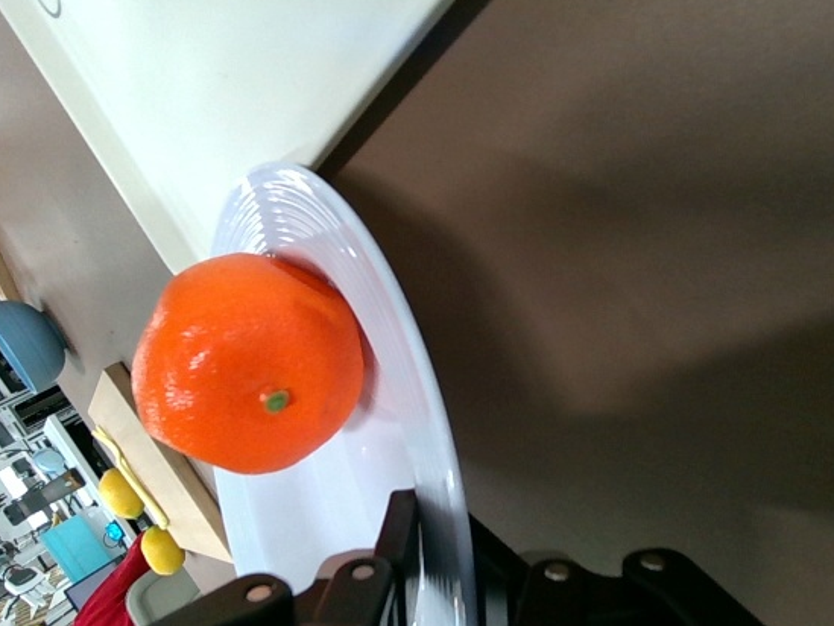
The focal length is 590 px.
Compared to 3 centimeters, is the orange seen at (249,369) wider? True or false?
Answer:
true
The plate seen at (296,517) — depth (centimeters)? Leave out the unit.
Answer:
26.0
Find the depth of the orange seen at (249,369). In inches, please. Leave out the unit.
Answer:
6.4
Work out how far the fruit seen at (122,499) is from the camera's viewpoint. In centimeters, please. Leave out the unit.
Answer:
87.2
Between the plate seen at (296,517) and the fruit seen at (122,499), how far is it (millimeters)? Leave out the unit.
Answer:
783
